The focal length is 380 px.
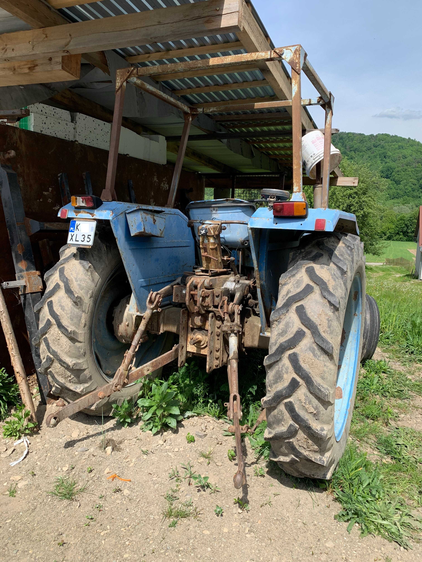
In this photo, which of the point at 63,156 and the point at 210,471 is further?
the point at 63,156

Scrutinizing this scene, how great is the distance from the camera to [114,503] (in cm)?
233

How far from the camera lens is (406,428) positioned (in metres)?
3.22

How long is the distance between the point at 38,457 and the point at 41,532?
764mm

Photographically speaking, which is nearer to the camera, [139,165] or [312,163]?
[312,163]

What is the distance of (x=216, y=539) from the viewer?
2.06 metres

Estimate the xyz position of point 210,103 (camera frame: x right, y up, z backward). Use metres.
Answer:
(-0.01, 1.88, -4.06)

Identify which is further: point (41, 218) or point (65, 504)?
point (41, 218)

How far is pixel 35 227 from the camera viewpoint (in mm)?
3562

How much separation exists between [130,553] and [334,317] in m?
1.64

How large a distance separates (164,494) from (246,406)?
1158 mm

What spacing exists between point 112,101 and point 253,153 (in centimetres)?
276

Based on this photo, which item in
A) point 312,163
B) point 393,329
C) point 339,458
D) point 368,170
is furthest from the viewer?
point 368,170

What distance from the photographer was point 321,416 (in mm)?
2064

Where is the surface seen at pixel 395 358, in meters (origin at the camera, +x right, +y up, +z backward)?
(2.30, -0.97, -4.79)

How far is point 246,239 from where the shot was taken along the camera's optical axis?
11.5 feet

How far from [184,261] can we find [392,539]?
248 cm

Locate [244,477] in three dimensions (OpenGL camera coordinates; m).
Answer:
(0.19, -1.14, -2.22)

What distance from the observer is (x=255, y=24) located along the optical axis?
2.67 m

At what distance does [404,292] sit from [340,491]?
9640mm

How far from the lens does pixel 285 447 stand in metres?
2.17

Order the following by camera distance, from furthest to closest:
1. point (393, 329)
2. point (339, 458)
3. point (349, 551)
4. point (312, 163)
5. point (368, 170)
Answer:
point (368, 170), point (393, 329), point (312, 163), point (339, 458), point (349, 551)

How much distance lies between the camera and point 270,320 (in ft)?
8.30
